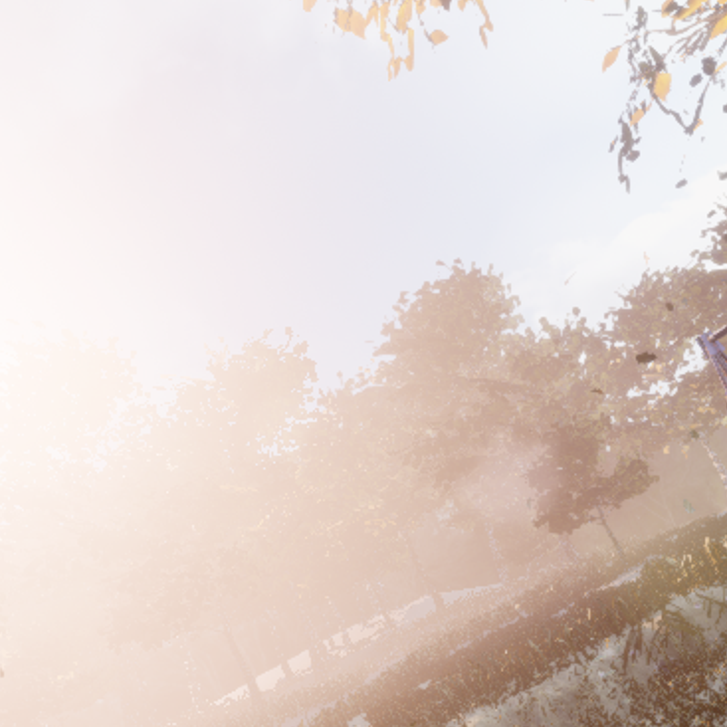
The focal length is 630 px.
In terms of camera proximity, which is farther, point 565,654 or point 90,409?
point 90,409

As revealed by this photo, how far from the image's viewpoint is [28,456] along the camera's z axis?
62.6m

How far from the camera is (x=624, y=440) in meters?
59.3

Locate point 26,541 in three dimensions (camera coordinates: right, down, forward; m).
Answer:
(-42.10, 22.98, 77.97)

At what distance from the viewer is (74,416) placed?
6247cm

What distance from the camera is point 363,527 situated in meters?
73.4

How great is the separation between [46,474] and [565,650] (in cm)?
6467

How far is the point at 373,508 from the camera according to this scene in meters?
64.9

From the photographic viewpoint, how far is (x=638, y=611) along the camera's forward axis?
18.1m

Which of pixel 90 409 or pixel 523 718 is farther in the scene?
pixel 90 409

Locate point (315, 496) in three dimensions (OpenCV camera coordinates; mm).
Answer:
(-4747, 13863, 62458)

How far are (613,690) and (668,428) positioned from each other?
44.9 meters

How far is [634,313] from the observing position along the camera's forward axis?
183 feet

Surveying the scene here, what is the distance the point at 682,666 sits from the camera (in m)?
14.4

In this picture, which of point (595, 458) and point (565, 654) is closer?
point (565, 654)

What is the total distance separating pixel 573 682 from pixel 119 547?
45.8 metres

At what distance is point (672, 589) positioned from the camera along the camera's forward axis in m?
19.3

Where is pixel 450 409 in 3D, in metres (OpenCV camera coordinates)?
(8.06, 4.74, 58.07)

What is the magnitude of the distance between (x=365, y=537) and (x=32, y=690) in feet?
127

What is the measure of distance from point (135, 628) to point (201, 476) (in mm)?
13740

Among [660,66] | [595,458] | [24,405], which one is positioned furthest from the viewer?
[24,405]

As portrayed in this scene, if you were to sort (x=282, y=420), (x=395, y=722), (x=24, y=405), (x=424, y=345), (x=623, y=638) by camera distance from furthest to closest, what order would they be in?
(x=282, y=420)
(x=24, y=405)
(x=424, y=345)
(x=395, y=722)
(x=623, y=638)

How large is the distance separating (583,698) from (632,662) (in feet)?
6.81
